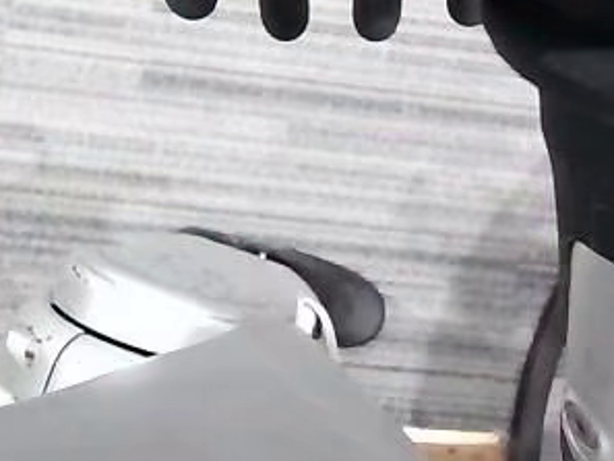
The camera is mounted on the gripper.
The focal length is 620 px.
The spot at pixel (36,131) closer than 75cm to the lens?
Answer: yes
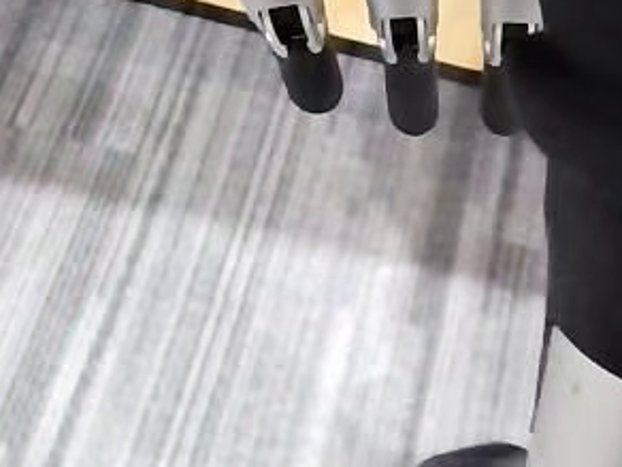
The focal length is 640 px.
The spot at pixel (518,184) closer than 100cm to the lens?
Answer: yes
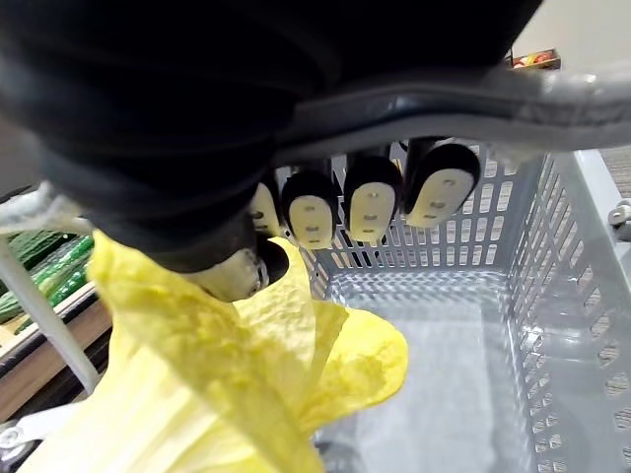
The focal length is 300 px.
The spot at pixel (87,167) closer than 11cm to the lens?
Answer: yes
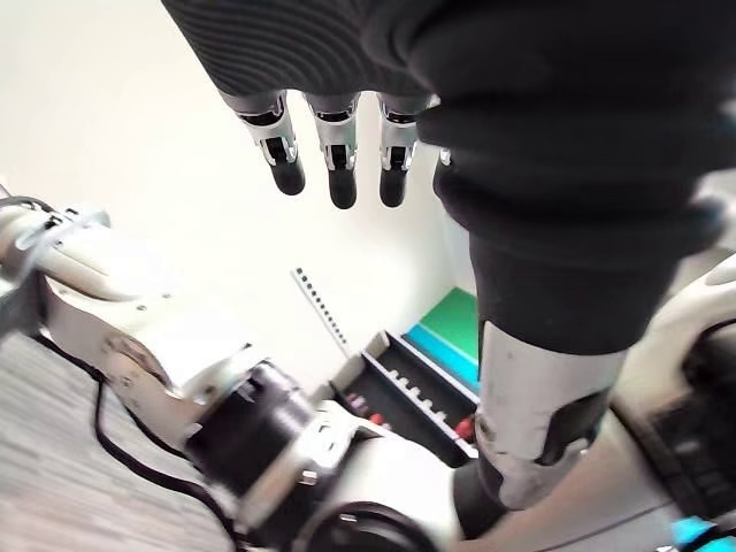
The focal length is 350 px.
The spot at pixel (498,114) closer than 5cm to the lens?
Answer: no
